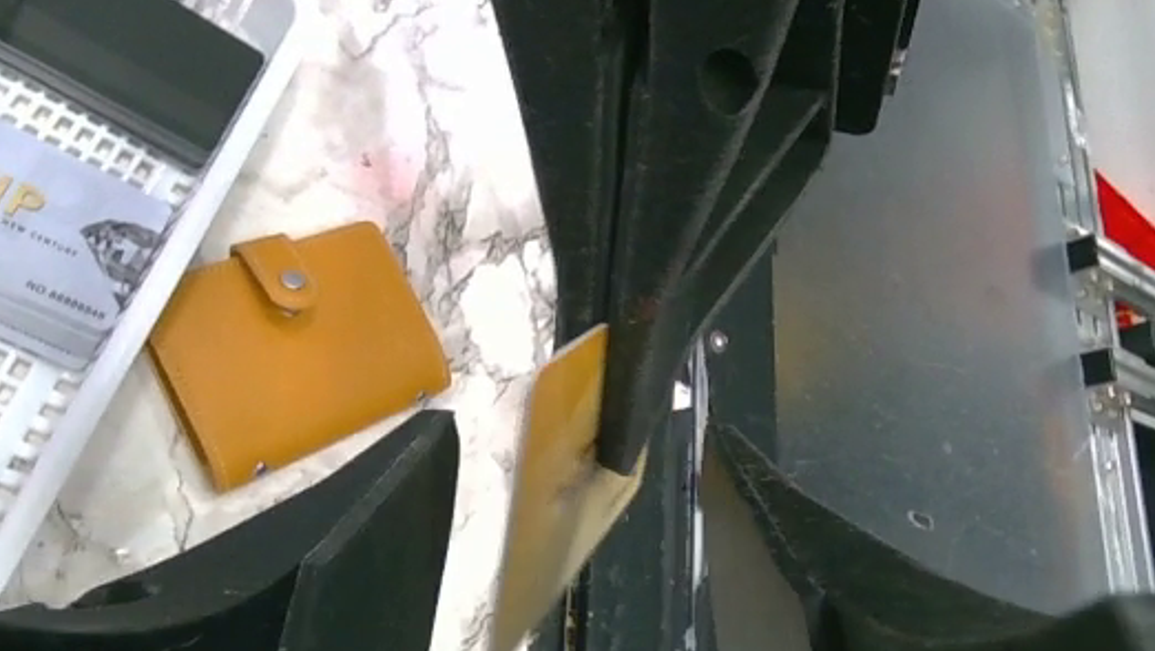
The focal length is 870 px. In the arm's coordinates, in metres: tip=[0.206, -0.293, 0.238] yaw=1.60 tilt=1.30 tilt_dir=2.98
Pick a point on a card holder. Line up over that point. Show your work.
Card holder: at (288, 344)
Where the gripper would land: (570, 447)
Gap right in the image ~ -0.002 m
Gap up in the image ~ 0.082 m
Image right, in the arm's axes = (cos(yaw), sin(yaw)) = (cos(1.60), sin(1.60)) = (-0.029, 1.000)
Image up, in the arm's axes = (-sin(yaw), cos(yaw)) = (-1.000, -0.029)
Move = gap right * image right + gap up * image up = -0.002 * (-0.029, 1.000) + 0.082 * (-1.000, -0.029) = (-0.082, -0.004) m
Target = tip + move = (0.206, -0.293) + (-0.082, -0.004) = (0.124, -0.297) m
Distance to move = sqrt((-0.082)**2 + (-0.004)**2) = 0.082 m
Lined up before moving (within 0.02 m)? 0.082 >= 0.02, so no
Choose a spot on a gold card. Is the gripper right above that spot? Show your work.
Gold card: at (569, 499)
Where the gripper would land: (570, 447)
Gap right in the image ~ 0.002 m
Gap up in the image ~ -0.008 m
Image right, in the arm's axes = (cos(yaw), sin(yaw)) = (cos(1.60), sin(1.60)) = (-0.029, 1.000)
Image up, in the arm's axes = (-sin(yaw), cos(yaw)) = (-1.000, -0.029)
Move = gap right * image right + gap up * image up = 0.002 * (-0.029, 1.000) + (-0.008) * (-1.000, -0.029) = (0.008, 0.002) m
Target = tip + move = (0.206, -0.293) + (0.008, 0.002) = (0.214, -0.291) m
Distance to move = sqrt(0.008**2 + 0.002**2) = 0.008 m
Lined up (within 0.02 m)? 0.008 < 0.02, so yes
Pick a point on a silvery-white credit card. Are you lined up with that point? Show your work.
Silvery-white credit card: at (5, 222)
Where the gripper would land: (570, 447)
Gap right in the image ~ -0.099 m
Gap up in the image ~ 0.103 m
Image right, in the arm's axes = (cos(yaw), sin(yaw)) = (cos(1.60), sin(1.60)) = (-0.029, 1.000)
Image up, in the arm's axes = (-sin(yaw), cos(yaw)) = (-1.000, -0.029)
Move = gap right * image right + gap up * image up = -0.099 * (-0.029, 1.000) + 0.103 * (-1.000, -0.029) = (-0.100, -0.102) m
Target = tip + move = (0.206, -0.293) + (-0.100, -0.102) = (0.106, -0.395) m
Distance to move = sqrt((-0.100)**2 + (-0.102)**2) = 0.143 m
Lined up (within 0.02 m)? 0.143 >= 0.02, so no
